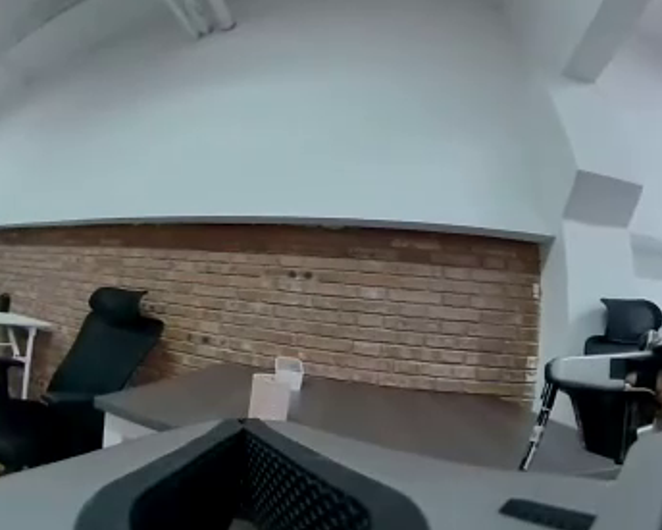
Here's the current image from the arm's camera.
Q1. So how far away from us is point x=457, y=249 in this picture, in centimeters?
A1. 135.5 cm

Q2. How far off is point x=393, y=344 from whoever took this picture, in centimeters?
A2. 127.8 cm

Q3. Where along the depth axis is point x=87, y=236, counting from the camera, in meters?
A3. 1.423 m

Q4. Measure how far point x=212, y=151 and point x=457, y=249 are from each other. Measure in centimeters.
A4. 126.6 cm

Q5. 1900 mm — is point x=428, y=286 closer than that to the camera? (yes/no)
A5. Yes

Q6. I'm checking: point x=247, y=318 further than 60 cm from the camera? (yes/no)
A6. Yes

